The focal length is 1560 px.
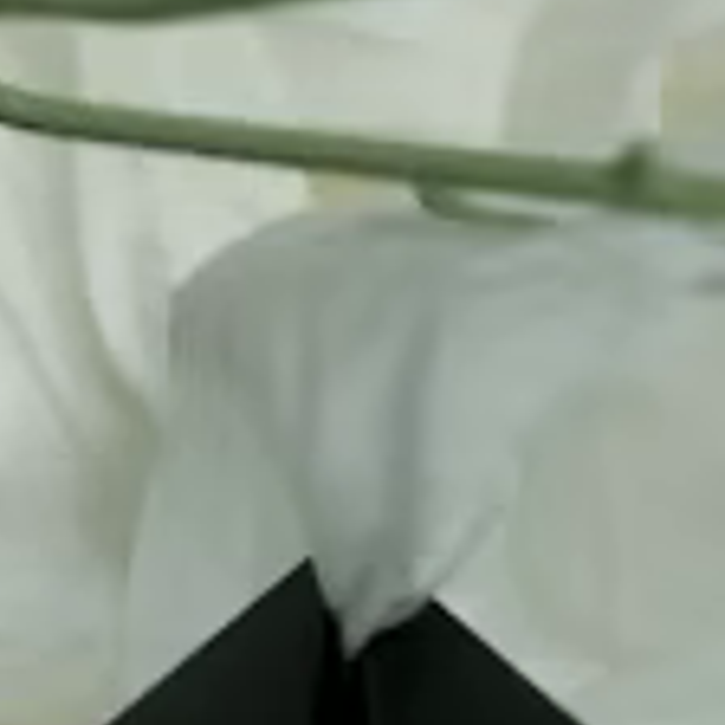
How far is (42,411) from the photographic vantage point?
11.80 inches

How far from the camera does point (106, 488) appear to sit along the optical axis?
30.5 centimetres

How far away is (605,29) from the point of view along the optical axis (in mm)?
309

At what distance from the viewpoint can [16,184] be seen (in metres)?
0.29

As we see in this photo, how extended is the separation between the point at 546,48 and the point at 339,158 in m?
0.05

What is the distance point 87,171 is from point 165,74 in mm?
23

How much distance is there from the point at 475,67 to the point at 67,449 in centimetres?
10.9

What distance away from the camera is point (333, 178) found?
0.30 metres

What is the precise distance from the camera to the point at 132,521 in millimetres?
307

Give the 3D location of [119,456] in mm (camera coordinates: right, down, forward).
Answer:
(-48, 18, 303)

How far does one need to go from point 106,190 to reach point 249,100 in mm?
32

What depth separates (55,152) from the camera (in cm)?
28.7

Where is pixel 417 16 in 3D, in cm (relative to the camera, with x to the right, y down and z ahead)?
(1.0, -6.6, 29.7)

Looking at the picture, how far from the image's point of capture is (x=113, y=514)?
1.005ft

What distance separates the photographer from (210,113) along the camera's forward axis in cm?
29.1

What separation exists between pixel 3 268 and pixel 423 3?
3.72 inches

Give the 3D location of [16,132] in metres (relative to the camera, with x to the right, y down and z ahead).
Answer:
(-0.064, -0.042, 0.284)

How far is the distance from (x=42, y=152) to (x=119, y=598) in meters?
0.09
